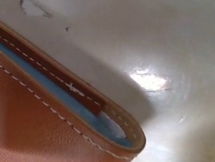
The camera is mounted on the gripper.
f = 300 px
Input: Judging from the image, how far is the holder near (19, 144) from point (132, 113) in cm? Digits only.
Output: 3.9
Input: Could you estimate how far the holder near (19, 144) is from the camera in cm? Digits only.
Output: 9.8
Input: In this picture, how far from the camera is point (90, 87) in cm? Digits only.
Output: 10.2
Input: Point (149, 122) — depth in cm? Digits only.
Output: 10.4
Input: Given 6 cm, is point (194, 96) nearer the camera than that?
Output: Nope.
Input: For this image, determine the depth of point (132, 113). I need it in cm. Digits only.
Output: 10.5
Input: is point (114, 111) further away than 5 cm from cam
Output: Yep.
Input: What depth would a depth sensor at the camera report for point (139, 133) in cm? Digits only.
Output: 9.9
